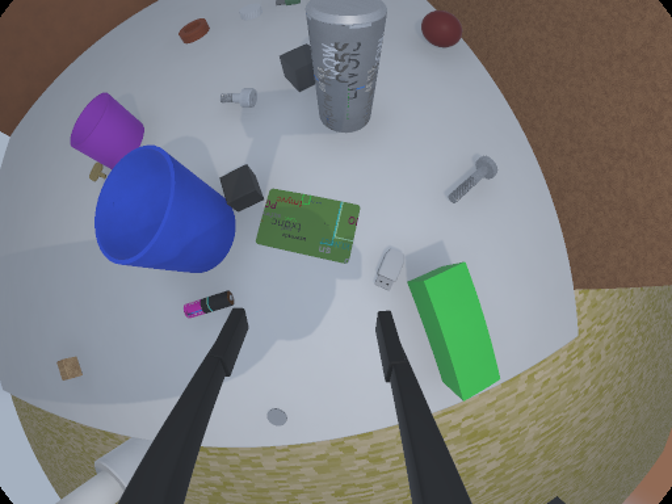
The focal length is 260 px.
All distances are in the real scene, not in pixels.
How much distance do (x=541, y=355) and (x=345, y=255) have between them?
246 mm

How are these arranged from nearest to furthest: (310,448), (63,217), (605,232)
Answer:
(63,217)
(605,232)
(310,448)

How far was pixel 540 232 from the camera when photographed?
0.718 ft

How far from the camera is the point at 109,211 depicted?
0.142m

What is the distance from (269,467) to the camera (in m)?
0.854

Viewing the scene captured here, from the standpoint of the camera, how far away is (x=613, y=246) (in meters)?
0.263

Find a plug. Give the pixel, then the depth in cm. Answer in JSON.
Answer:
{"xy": [390, 269], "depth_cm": 20.8}

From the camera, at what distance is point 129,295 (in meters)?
0.219

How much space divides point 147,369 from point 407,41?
522 mm

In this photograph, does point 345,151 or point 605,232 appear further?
point 605,232

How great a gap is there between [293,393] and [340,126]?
25.1cm

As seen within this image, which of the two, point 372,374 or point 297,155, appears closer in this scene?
point 372,374

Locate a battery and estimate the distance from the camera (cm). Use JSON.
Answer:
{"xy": [209, 305], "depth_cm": 20.3}

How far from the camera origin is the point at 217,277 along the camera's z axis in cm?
22.0

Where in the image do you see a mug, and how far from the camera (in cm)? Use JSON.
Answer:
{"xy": [142, 209], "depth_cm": 18.1}

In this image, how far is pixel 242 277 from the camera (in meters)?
0.220

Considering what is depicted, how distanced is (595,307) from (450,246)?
1587mm

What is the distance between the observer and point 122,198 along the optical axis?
0.505 ft

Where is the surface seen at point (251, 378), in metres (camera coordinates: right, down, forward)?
(-0.078, 0.117, 0.208)

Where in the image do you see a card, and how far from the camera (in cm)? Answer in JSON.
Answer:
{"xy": [309, 225], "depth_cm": 22.4}

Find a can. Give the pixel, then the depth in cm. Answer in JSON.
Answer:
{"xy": [345, 58], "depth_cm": 13.6}

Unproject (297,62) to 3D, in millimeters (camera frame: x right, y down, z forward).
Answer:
(-40, -196, 211)

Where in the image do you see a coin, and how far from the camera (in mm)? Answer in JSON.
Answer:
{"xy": [277, 416], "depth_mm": 200}
